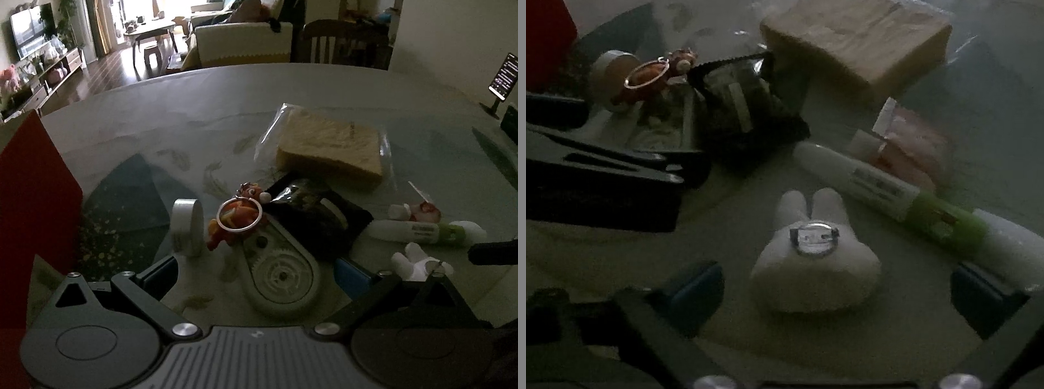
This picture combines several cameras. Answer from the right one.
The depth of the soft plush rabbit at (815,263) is 16 cm.
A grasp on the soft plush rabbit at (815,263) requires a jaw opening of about 5 cm.
